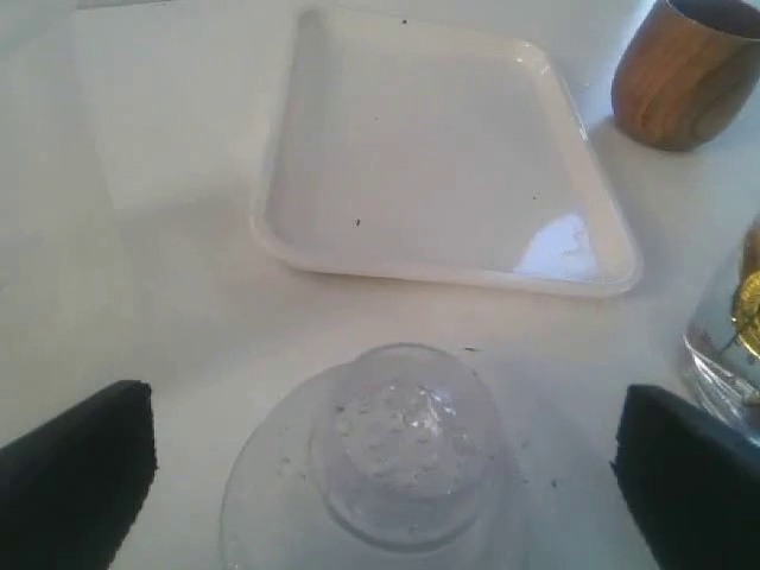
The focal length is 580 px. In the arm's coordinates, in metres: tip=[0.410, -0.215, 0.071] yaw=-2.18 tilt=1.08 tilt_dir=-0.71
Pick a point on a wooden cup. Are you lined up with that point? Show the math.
Wooden cup: pixel (686, 74)
Where the gripper would land if lowered vertically: (346, 510)
Gap right in the image ≈ 0.179 m
Gap up in the image ≈ 0.235 m
Image right, in the arm's axes = (cos(yaw), sin(yaw)) = (cos(-2.18), sin(-2.18)) = (-0.572, -0.820)
Image up, in the arm's axes = (-sin(yaw), cos(yaw)) = (0.820, -0.572)
Move = gap right × image right + gap up × image up = 0.179 × (-0.572, -0.820) + 0.235 × (0.820, -0.572) = (0.090, -0.281) m
Goal = tip + move = (0.410, -0.215) + (0.090, -0.281) = (0.500, -0.496) m
Distance to move = √(0.090² + (-0.281)²) = 0.295 m
Lined up (within 0.02 m)? 0.295 ≥ 0.02, so no
